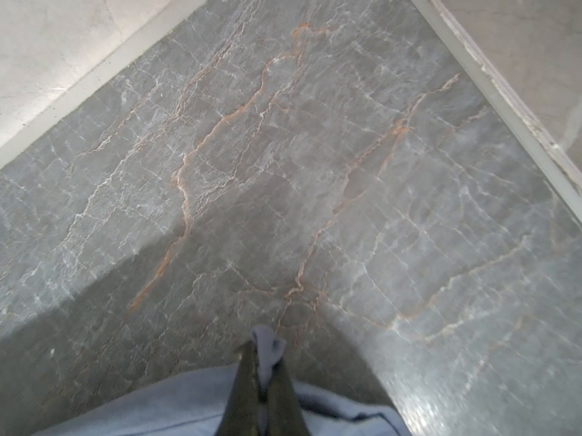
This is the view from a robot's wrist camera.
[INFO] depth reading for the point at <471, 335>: 169 millimetres
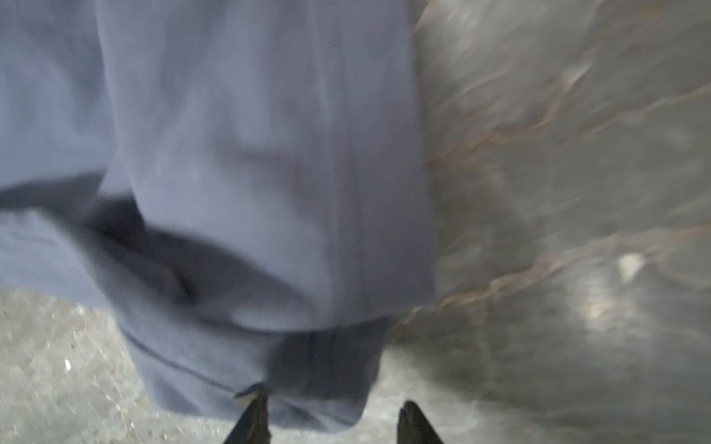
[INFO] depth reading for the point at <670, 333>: 86 millimetres
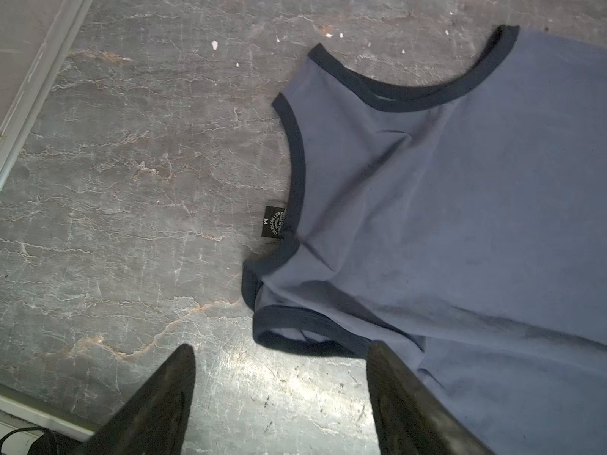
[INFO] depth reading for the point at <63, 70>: 252 millimetres
